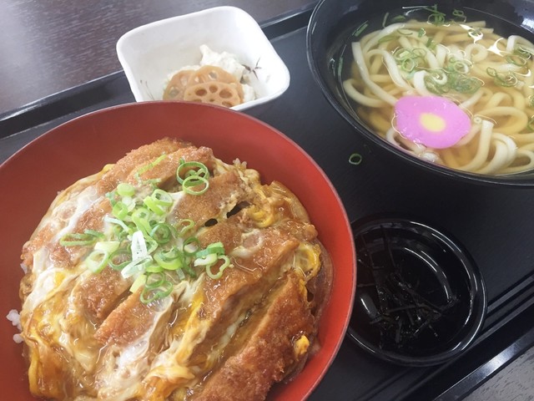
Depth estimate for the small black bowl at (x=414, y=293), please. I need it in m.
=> 0.348 meters.
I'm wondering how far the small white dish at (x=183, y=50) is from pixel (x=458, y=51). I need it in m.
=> 0.188 meters.
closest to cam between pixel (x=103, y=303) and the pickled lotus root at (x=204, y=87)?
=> Pixel (x=103, y=303).
